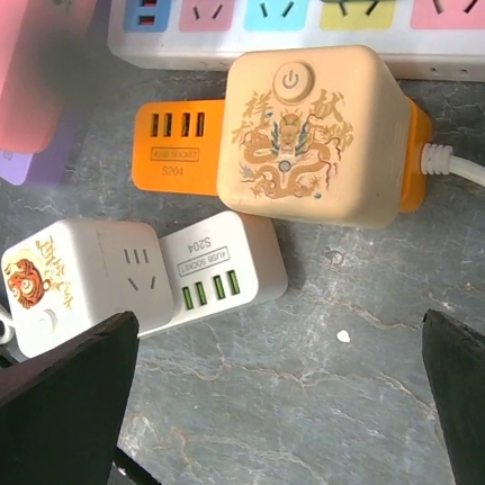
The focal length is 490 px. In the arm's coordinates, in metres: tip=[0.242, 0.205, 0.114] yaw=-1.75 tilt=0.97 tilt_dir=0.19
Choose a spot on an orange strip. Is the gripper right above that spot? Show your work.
Orange strip: pixel (174, 146)
Spot straight below the gripper: (381, 299)
Error right in the picture ≈ -0.103 m
Error up in the picture ≈ 0.082 m
Picture right, in the arm's axes = (cos(yaw), sin(yaw)) = (cos(-1.75), sin(-1.75)) = (-0.178, -0.984)
Picture up, in the arm's axes = (-sin(yaw), cos(yaw)) = (0.984, -0.178)
Move = error right × picture right + error up × picture up = -0.103 × (-0.178, -0.984) + 0.082 × (0.984, -0.178) = (0.099, 0.087) m
Goal = tip + move = (0.242, 0.205) + (0.099, 0.087) = (0.341, 0.292) m
Length of the move = √(0.099² + 0.087²) = 0.132 m
Lined up (within 0.02 m)? 0.132 ≥ 0.02, so no
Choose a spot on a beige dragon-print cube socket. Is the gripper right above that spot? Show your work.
Beige dragon-print cube socket: pixel (310, 135)
Spot straight below the gripper: (381, 299)
Error right in the picture ≈ 0.004 m
Error up in the picture ≈ 0.060 m
Picture right, in the arm's axes = (cos(yaw), sin(yaw)) = (cos(-1.75), sin(-1.75)) = (-0.178, -0.984)
Picture up, in the arm's axes = (-sin(yaw), cos(yaw)) = (0.984, -0.178)
Move = error right × picture right + error up × picture up = 0.004 × (-0.178, -0.984) + 0.060 × (0.984, -0.178) = (0.058, -0.015) m
Goal = tip + move = (0.242, 0.205) + (0.058, -0.015) = (0.300, 0.190) m
Length of the move = √(0.058² + (-0.015)²) = 0.060 m
Lined up (within 0.02 m)? 0.060 ≥ 0.02, so no
